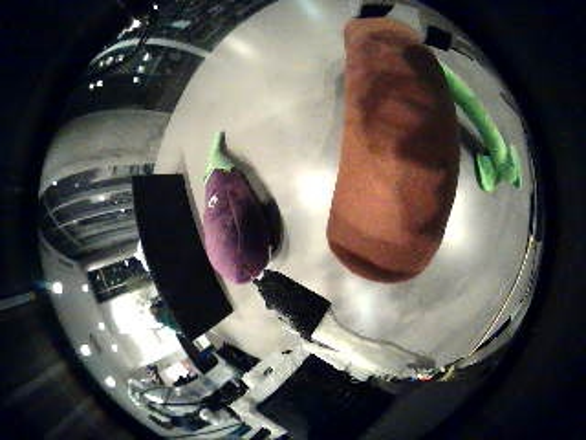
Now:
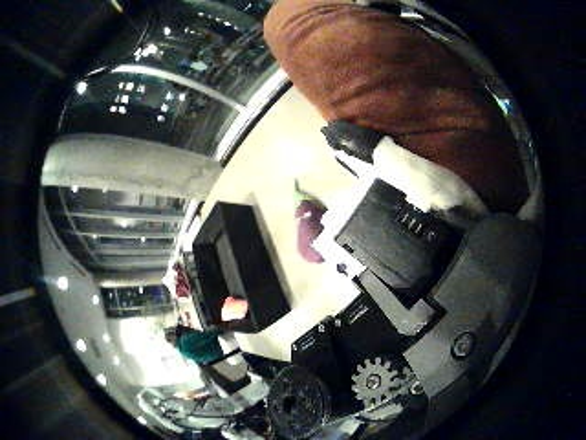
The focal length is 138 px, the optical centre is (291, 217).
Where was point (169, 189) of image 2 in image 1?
[131, 157]
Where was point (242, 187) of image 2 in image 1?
[177, 150]
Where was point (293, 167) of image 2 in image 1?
[225, 113]
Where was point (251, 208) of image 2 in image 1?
[182, 176]
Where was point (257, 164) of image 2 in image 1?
[191, 114]
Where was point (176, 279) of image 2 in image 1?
[144, 254]
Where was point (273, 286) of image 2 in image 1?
[206, 285]
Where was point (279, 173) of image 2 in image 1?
[208, 124]
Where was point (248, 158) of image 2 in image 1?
[185, 109]
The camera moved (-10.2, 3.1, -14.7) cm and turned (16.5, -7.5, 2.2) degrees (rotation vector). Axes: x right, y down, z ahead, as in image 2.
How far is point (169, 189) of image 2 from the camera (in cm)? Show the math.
In image 1: (131, 157)
Lens distortion: too large to triangulate
Estimated depth: about 115.2 cm
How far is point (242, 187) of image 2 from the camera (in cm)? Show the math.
In image 1: (177, 150)
Lens distortion: too large to triangulate
Estimated depth: about 54.7 cm
